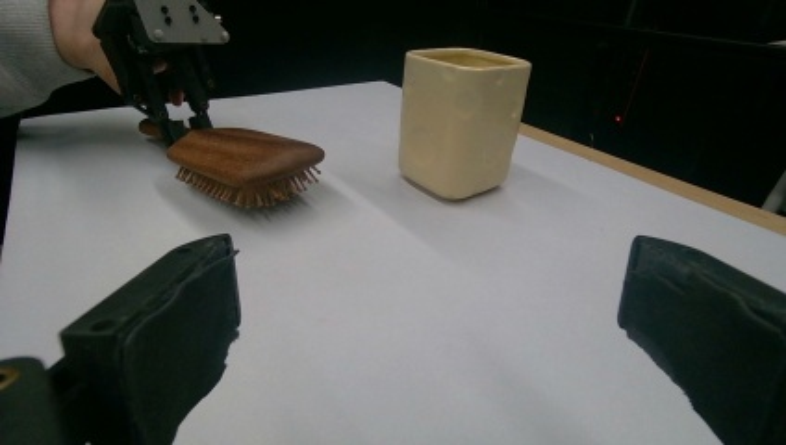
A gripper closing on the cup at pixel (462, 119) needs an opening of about 9.7 cm.
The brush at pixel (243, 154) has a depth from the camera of 29.5 cm.
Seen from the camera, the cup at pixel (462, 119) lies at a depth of 30.0 cm.
